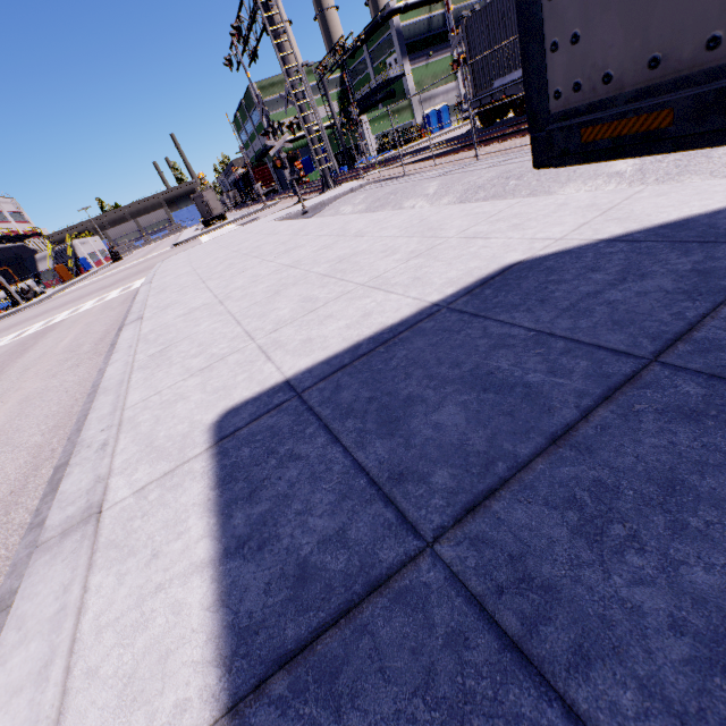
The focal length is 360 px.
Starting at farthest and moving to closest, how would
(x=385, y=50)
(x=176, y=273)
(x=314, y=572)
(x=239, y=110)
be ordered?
(x=239, y=110), (x=385, y=50), (x=176, y=273), (x=314, y=572)

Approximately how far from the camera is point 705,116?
826 mm

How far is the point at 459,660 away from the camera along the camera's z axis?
931 mm

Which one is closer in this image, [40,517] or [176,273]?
[40,517]

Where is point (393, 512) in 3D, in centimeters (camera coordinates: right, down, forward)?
(11, 56, 137)

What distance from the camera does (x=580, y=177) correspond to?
545cm

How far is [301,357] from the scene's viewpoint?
111 inches

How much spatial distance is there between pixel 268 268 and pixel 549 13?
5.95m

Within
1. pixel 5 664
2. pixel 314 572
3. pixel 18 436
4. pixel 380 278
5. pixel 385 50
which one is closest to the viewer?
pixel 314 572

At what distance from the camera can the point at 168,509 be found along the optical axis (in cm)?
182

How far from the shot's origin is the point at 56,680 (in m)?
1.24

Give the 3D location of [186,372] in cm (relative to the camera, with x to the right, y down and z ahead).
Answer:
(-166, 9, 341)

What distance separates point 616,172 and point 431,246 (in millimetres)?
3117

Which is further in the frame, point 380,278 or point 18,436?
point 18,436

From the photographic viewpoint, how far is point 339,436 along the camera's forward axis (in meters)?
1.85

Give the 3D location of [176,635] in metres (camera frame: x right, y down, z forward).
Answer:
(-0.64, 0.94, 1.25)

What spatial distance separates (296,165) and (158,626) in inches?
2384

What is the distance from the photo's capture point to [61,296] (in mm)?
27328

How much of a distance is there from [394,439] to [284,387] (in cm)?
108

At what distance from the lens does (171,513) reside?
179 centimetres

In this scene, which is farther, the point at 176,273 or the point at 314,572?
the point at 176,273

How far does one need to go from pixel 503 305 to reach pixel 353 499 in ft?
5.40

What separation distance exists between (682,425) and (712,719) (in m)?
0.84
